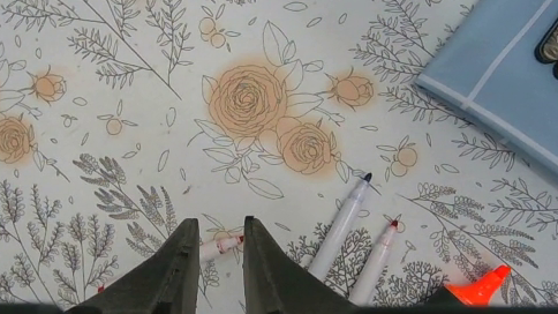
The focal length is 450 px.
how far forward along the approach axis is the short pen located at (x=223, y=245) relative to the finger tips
Around 4.2 cm forward.
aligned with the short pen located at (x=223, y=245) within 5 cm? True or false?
False
